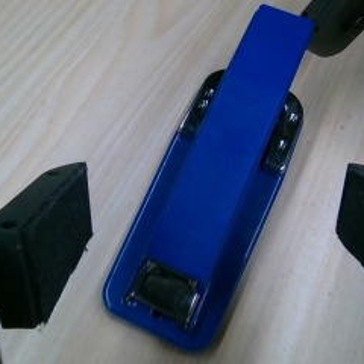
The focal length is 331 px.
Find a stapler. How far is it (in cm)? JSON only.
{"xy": [228, 183], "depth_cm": 11.7}
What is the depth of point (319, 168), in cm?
17.0
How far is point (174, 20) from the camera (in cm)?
20.9
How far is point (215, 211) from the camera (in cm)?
11.6
